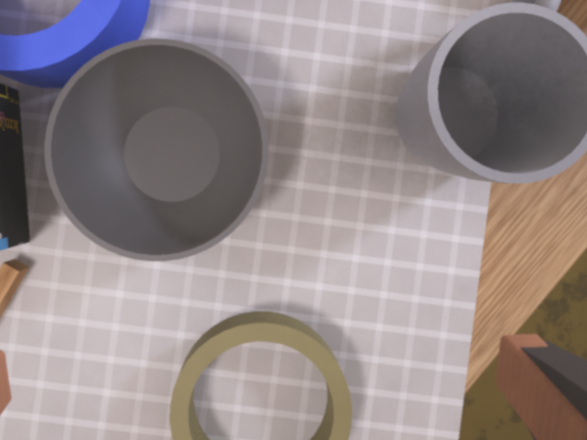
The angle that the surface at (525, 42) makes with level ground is 86 deg.
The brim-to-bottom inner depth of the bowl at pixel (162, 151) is 44 millimetres.
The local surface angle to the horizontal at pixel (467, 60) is 80 deg.
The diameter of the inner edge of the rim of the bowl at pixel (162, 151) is 100 millimetres.
